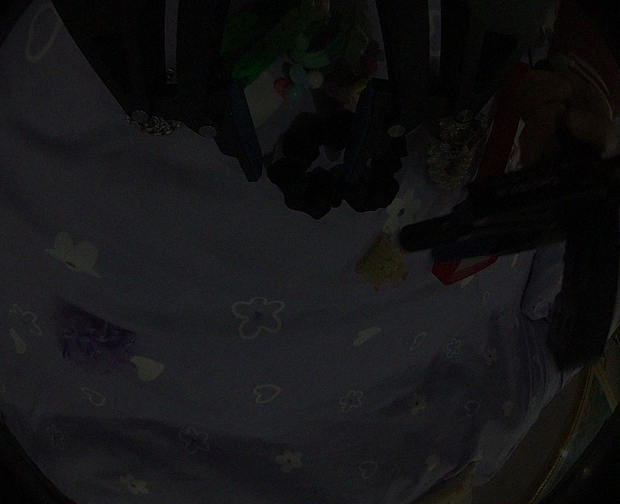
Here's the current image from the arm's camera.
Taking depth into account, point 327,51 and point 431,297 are 313 millimetres apart.
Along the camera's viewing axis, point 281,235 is 150 millimetres out.
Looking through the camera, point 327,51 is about 85 millimetres away.
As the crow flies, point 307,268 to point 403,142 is 111 millimetres.
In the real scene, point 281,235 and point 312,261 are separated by 35 millimetres, point to point.
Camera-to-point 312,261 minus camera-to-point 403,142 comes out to 37 millimetres.
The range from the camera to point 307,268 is 174 millimetres.
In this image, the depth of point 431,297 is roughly 291 millimetres.
